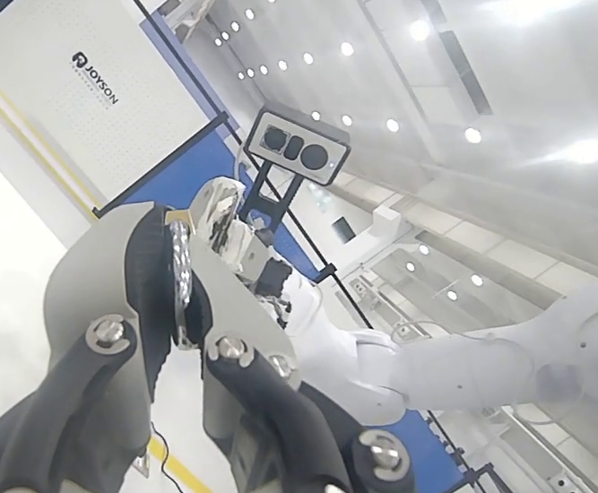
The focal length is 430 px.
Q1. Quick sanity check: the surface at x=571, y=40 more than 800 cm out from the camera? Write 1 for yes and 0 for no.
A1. 0

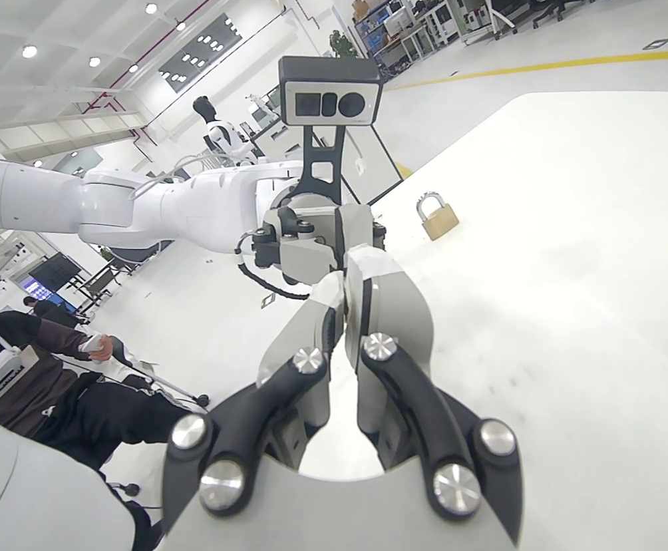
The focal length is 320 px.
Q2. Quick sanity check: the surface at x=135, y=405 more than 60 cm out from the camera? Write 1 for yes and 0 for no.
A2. 1

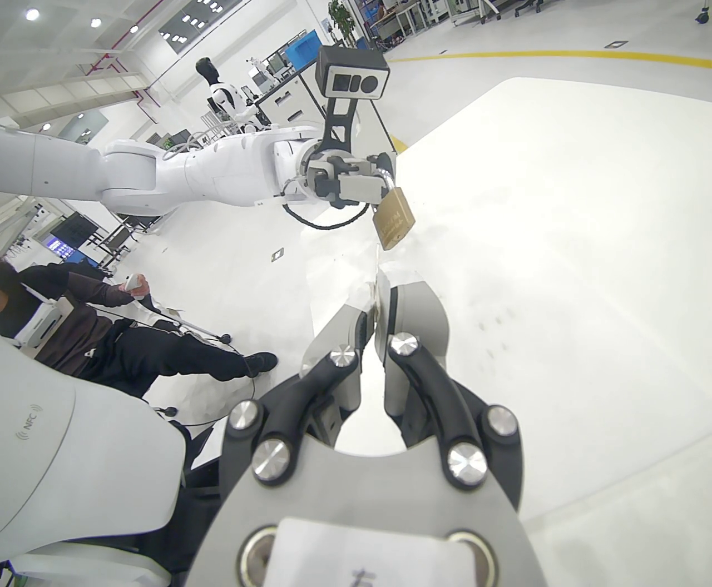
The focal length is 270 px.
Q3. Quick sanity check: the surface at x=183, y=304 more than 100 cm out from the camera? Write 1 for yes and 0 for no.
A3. 1

